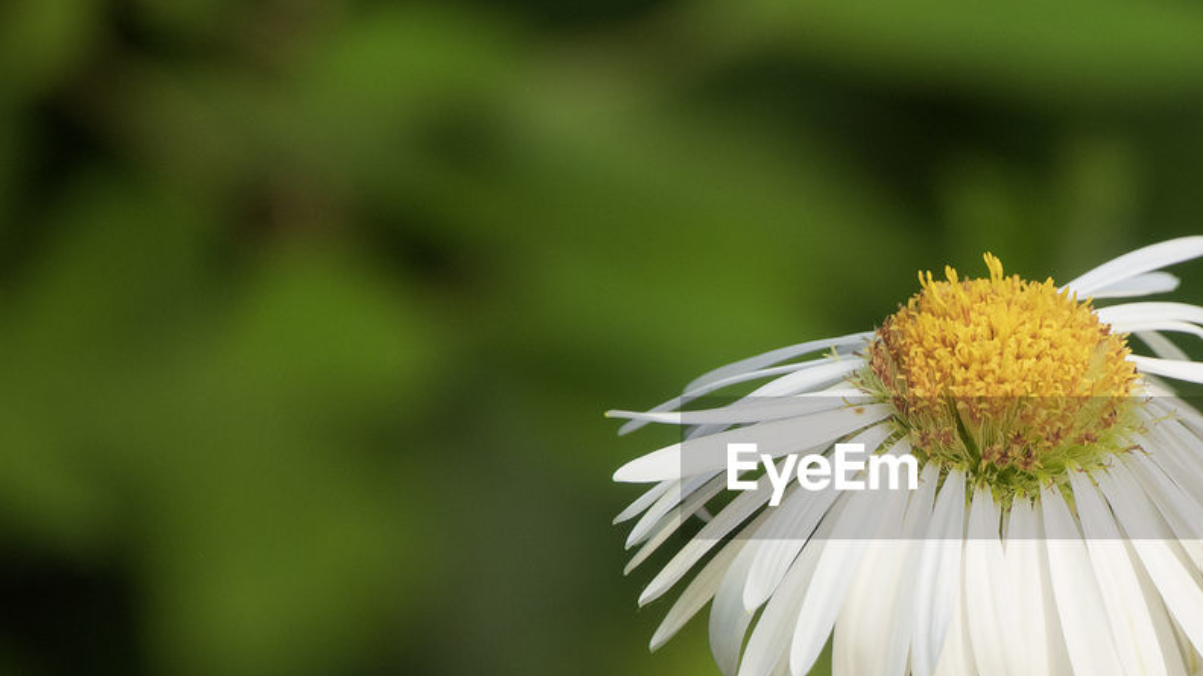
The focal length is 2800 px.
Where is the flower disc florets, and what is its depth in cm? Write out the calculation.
Location: (1004, 379)
Opposite edges: (872, 338), (1132, 420)
Size in pixels = √((1132 - 872)² + (420 - 338)²) = 273 px
True size ≈ 1.6 cm
Depth = focal length · true size / size in pixels = 2800 · 1.6 / 273 = 16.4 cm
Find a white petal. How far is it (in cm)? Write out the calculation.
Location: (757, 438)
Opposite edges: (615, 476), (889, 410)
Size in pixels = √((889 - 615)² + (476 - 410)²) = 282 px
True size ≈ 1.6 cm
Depth = focal length · true size / size in pixels = 2800 · 1.6 / 282 = 15.9 cm
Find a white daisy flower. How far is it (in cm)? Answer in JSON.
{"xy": [992, 524], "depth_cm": 16.3}
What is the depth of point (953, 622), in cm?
15.5
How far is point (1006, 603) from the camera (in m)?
0.156
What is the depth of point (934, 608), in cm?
15.4
